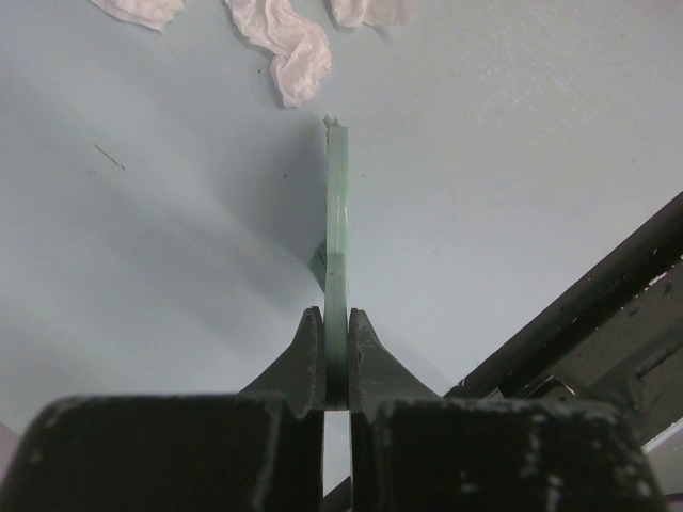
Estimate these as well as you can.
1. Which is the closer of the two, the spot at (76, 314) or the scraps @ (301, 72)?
It looks like the scraps @ (301, 72) is nearer.
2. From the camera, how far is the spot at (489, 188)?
About 300 mm from the camera.
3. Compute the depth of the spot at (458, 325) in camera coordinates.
Somewhere near 331 mm.
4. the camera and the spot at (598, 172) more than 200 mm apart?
yes
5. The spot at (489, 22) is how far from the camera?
Around 270 mm.
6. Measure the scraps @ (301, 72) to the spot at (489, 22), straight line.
roughly 127 mm
